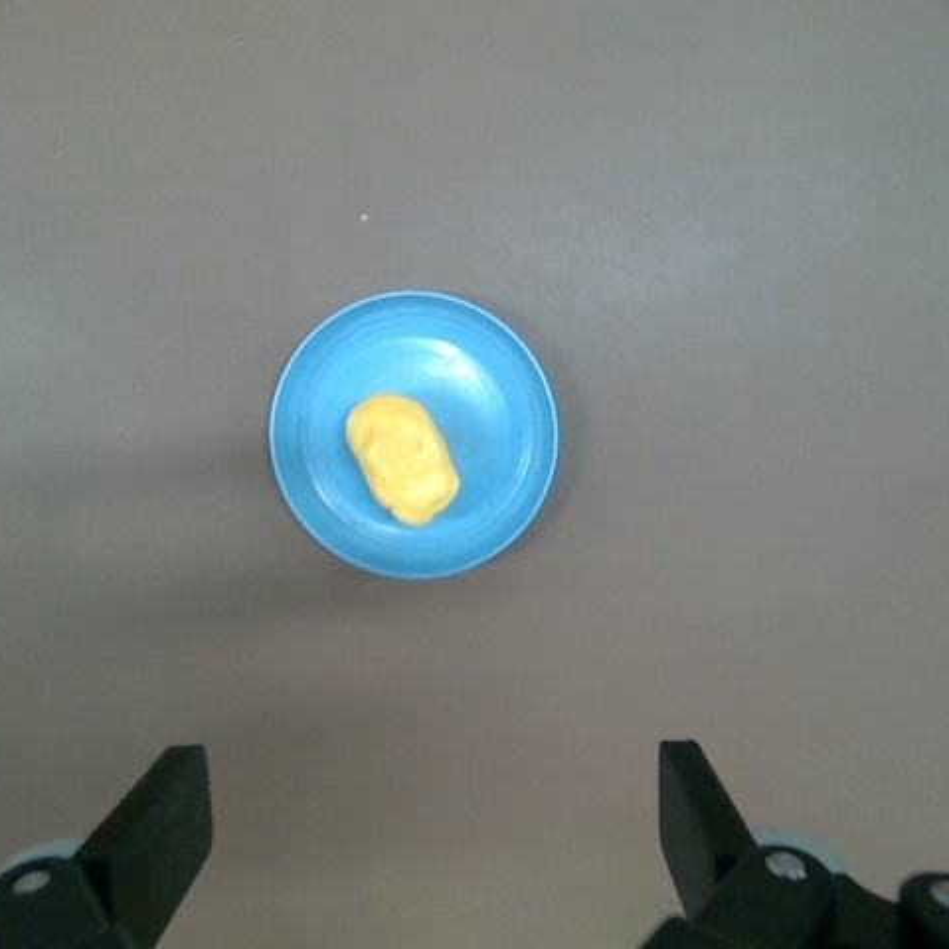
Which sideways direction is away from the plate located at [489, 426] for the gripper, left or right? left
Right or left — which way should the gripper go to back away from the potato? right
